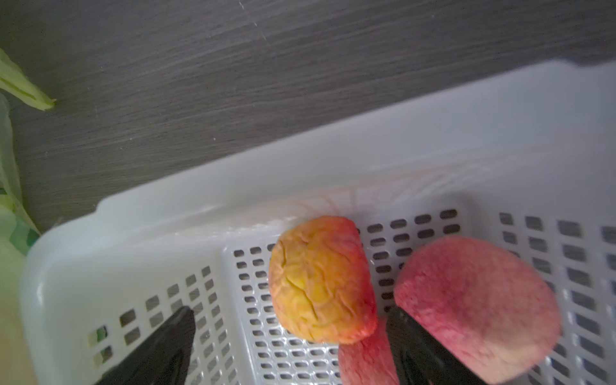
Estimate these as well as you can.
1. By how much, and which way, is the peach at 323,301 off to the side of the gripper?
Right by 12 mm.
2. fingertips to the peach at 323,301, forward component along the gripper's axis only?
9 mm.
